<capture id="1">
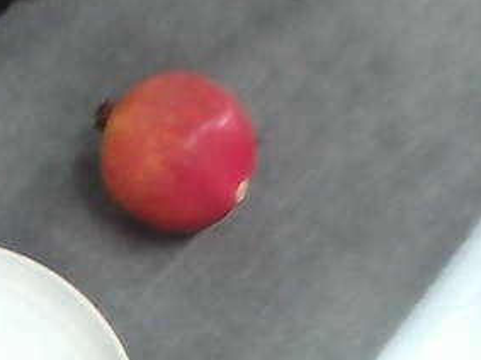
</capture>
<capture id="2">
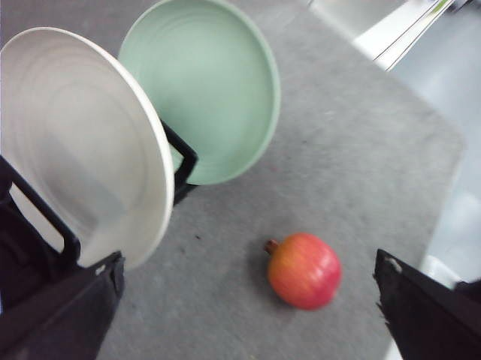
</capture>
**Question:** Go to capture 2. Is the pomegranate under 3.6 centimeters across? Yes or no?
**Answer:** No

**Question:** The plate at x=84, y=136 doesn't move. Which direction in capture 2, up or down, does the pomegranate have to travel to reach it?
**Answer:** Up

